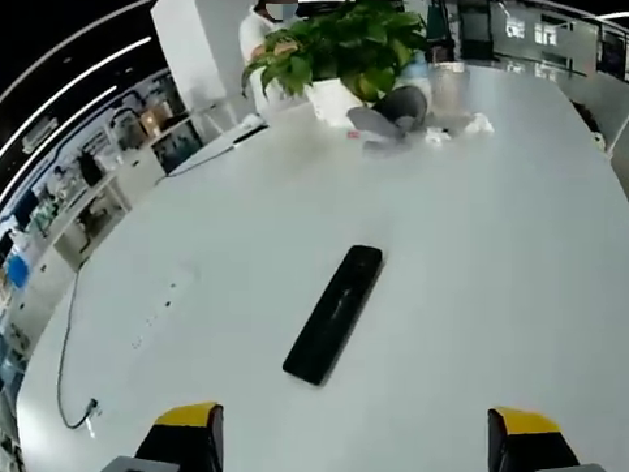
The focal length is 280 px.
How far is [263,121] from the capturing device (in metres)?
0.835

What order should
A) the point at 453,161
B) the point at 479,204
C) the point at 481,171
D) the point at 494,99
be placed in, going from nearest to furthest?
the point at 479,204
the point at 481,171
the point at 453,161
the point at 494,99

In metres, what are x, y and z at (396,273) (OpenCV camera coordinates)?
(0.082, 0.037, 0.264)

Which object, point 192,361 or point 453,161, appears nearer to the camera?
point 192,361

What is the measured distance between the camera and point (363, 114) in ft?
1.419

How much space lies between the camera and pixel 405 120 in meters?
0.500

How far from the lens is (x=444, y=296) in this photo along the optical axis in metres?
0.227

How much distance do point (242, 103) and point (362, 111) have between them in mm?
2783

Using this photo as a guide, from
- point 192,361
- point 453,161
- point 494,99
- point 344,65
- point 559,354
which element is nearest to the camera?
point 559,354

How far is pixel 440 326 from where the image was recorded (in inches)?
8.16

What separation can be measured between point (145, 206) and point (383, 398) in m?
0.791

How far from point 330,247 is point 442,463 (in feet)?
0.825

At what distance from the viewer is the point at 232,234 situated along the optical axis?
413 millimetres

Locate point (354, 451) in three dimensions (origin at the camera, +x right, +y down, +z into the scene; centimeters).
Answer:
(2.4, 15.7, 15.5)

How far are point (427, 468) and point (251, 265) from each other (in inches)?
11.49

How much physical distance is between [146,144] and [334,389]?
274.9cm

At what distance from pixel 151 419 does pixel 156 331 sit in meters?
0.122

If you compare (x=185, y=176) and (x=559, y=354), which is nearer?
(x=559, y=354)

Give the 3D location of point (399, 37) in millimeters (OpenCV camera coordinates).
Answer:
(142, -398, 420)

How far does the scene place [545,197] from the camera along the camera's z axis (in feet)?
0.899

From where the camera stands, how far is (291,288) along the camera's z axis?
0.964 feet

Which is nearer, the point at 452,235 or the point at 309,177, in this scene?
the point at 452,235

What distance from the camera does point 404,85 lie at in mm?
497
